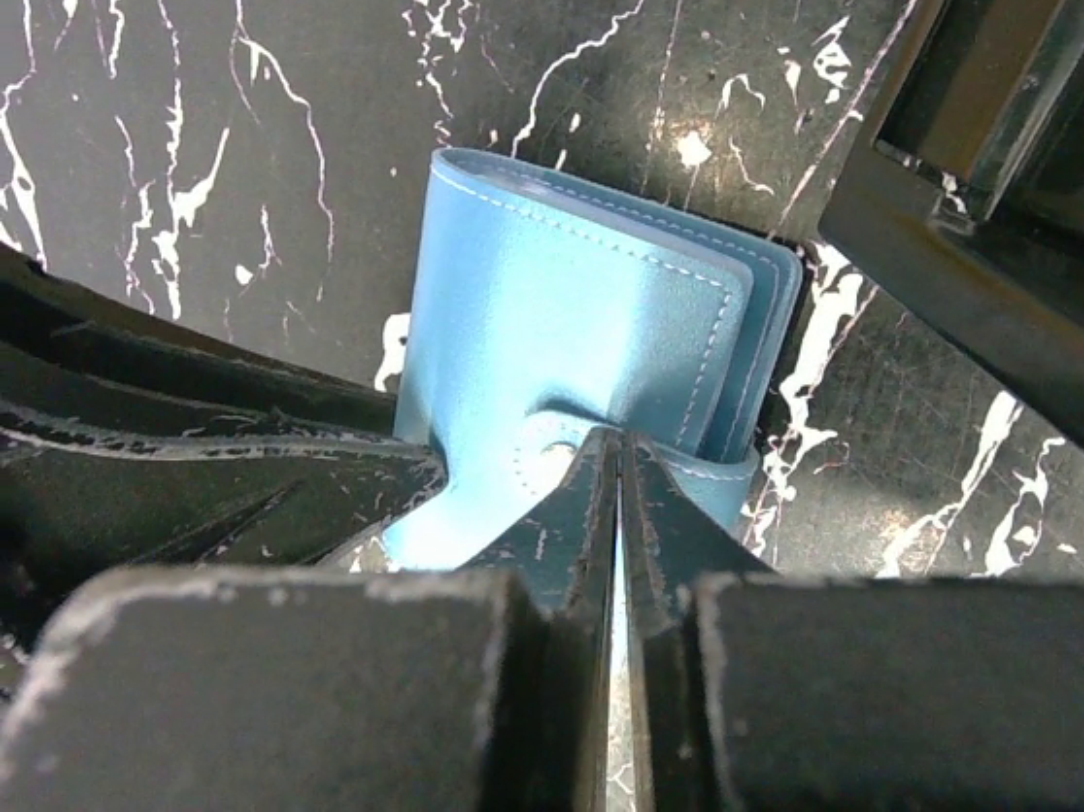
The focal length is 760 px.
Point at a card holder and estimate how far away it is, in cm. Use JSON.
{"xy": [544, 327], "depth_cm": 15.0}
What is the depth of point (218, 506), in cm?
14.0
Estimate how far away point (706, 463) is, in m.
0.148
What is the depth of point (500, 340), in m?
0.155
